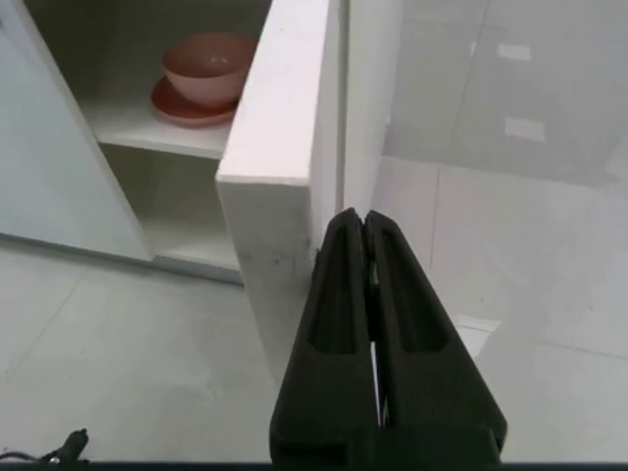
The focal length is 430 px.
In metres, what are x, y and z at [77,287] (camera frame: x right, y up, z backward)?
(-0.526, -0.116, -0.981)

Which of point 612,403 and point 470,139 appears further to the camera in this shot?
point 470,139

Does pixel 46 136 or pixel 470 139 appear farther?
pixel 470 139

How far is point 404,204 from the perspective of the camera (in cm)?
108.0

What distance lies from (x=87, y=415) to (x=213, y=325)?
27.4cm

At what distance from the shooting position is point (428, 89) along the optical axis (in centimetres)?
105.6

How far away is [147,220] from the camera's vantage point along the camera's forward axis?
93.6 centimetres

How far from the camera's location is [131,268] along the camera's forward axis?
1000 millimetres

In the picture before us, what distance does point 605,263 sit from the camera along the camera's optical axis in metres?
0.947

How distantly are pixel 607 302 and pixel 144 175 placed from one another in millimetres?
1068

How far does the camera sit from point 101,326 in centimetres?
91.9

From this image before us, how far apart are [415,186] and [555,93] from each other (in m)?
0.394

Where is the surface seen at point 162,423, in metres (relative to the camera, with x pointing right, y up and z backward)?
(-0.274, -0.343, -0.792)

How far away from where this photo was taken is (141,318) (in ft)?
3.028

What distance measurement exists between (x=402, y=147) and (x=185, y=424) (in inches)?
34.49

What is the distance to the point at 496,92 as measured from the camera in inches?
40.15

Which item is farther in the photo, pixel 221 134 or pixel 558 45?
pixel 558 45

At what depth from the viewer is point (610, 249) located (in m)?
0.970

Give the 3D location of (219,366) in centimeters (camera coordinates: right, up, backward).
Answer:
(-18.4, -25.9, -85.0)

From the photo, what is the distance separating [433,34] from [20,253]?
109.1cm

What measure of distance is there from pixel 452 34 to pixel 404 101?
0.201 meters
